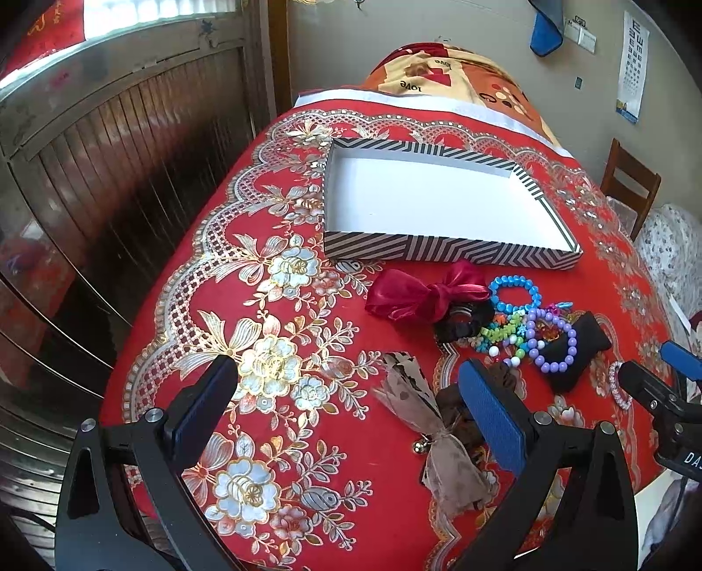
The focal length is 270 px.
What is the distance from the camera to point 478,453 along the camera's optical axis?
6.32 inches

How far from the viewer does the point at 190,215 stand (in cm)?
46.3

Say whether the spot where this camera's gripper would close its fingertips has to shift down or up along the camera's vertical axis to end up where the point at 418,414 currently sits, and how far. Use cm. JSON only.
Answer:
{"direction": "down", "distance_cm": 4.8}

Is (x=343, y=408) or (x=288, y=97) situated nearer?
(x=343, y=408)

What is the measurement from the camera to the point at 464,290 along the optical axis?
8.13 inches

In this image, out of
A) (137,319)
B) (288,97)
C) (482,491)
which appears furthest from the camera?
(288,97)

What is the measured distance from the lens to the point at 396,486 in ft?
0.50

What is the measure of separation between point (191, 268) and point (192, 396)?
0.23 metres

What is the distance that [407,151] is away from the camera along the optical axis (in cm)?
38.6

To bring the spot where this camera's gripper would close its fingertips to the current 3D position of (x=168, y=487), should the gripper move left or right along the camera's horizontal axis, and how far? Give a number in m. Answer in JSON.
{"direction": "left", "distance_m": 0.041}

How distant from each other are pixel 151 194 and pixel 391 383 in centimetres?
44.5

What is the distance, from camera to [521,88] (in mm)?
578

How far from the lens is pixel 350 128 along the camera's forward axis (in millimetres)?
452

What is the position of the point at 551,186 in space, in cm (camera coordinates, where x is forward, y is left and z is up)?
(42.1, -42.9, 21.5)

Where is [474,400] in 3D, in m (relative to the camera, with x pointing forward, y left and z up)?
(0.094, -0.051, -0.045)

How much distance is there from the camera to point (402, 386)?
0.552ft

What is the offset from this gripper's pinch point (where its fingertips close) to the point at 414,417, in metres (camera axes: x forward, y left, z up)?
(0.030, -0.045, -0.051)

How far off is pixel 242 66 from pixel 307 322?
2.260ft

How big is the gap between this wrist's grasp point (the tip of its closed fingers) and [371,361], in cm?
8.6

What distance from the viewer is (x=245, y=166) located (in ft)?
1.27

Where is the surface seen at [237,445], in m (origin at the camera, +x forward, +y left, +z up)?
(0.165, 0.082, -0.117)

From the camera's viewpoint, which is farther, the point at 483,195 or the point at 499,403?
the point at 483,195

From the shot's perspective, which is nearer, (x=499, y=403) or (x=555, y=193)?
(x=499, y=403)

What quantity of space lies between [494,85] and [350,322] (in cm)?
80.0

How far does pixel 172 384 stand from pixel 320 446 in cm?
13.7

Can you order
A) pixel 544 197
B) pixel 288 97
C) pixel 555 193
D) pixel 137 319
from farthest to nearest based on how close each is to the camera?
pixel 288 97 → pixel 555 193 → pixel 544 197 → pixel 137 319

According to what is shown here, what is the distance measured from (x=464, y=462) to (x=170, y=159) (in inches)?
22.30
